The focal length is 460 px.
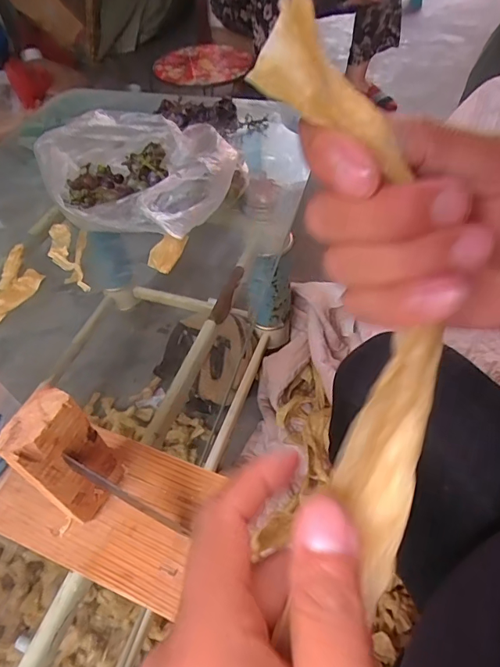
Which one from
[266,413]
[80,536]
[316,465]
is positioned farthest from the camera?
[266,413]

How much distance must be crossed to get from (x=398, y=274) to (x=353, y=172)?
3.6 centimetres

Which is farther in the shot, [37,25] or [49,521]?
[37,25]

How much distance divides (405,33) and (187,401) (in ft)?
6.237

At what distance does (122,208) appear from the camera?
0.515m

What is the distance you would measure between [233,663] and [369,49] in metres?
1.753

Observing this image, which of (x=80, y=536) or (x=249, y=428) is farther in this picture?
(x=249, y=428)

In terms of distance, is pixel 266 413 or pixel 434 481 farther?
pixel 266 413

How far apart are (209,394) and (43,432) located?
61.9 centimetres

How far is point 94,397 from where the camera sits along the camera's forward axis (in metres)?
0.910

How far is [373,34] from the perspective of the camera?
4.697 ft

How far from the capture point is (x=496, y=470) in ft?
1.135

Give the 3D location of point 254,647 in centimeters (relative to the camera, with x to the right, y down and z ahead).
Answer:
(0.1, 8.4, 12.3)

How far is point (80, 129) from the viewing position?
1.617ft

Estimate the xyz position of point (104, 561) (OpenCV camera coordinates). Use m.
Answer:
(-0.090, 0.141, 0.281)

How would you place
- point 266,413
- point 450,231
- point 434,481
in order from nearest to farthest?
point 450,231
point 434,481
point 266,413

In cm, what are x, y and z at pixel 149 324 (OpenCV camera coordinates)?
(-22.1, -2.0, 100.6)

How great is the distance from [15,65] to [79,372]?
3.676ft

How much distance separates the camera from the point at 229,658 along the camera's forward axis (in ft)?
0.387

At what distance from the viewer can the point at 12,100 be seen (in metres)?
1.550

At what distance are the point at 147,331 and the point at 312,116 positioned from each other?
902 millimetres

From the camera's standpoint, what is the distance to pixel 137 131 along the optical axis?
1.737 ft

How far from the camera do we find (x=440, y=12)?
210.3cm
